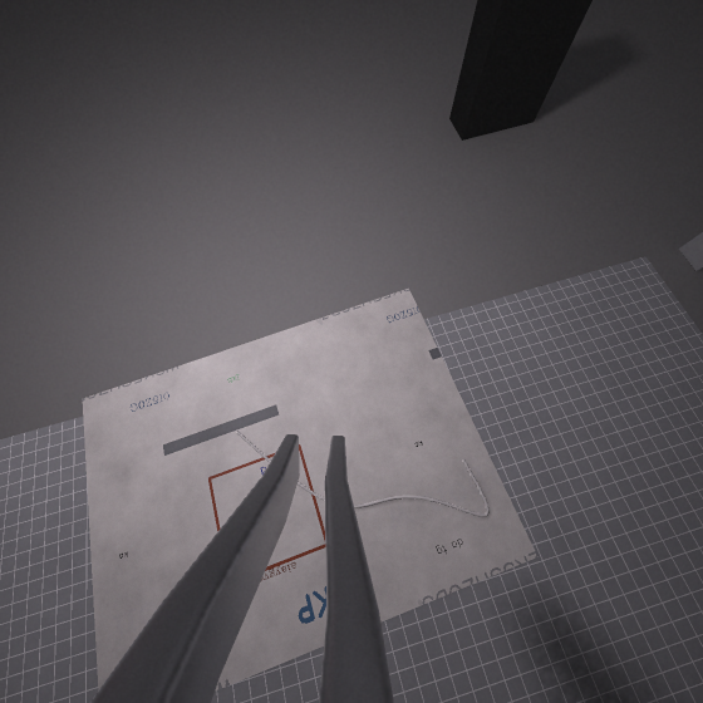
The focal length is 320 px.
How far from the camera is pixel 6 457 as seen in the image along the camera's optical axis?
15.98 inches

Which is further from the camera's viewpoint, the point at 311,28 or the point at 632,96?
the point at 311,28

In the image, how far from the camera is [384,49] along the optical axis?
1.660 m

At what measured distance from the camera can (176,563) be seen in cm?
35.7

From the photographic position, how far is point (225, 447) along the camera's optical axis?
0.397 m

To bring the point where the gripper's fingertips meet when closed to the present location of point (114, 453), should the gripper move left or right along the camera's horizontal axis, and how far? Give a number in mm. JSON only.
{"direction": "left", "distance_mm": 282}

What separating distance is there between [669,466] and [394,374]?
1.083ft

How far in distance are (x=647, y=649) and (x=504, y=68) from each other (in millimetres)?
1616

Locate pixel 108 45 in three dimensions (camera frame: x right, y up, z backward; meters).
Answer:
(-1.363, 1.716, -1.787)

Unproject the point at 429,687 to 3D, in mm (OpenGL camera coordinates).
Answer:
(77, -328, -311)

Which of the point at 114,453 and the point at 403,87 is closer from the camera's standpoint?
the point at 114,453

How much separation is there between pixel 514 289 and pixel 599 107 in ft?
3.520

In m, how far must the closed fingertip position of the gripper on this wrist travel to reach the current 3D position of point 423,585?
0.303

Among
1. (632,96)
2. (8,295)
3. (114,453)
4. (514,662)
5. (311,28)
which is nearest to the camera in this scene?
(514,662)

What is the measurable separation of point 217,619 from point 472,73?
167.8 cm

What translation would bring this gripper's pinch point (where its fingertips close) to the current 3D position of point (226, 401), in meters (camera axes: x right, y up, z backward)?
(-0.148, -0.020, -0.281)

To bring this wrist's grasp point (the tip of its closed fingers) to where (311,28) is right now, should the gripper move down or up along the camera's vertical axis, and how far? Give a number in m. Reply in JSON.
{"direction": "up", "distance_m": 1.825}

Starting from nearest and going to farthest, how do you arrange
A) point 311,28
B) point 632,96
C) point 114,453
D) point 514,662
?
point 514,662
point 114,453
point 632,96
point 311,28

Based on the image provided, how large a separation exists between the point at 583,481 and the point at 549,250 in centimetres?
110.4

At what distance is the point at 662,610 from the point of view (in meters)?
0.323

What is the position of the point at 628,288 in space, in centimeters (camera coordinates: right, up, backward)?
(38.7, 8.9, -44.5)

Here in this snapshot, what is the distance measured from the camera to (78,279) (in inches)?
49.65

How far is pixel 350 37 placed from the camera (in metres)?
1.710

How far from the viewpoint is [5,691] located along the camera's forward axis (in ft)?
1.069

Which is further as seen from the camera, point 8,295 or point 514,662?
point 8,295

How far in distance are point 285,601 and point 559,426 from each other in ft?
1.218

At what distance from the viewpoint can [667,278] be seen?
1143 millimetres
